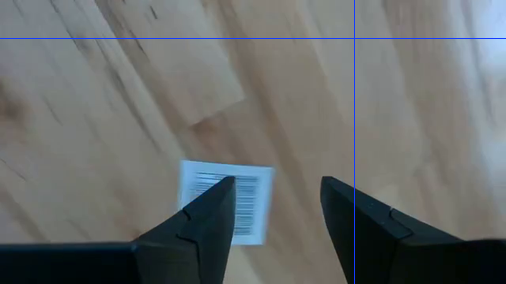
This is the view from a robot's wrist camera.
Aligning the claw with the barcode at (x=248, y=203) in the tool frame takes 17 millimetres to the left and 32 millimetres down.
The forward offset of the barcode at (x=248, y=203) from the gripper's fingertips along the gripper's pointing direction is 32 millimetres.
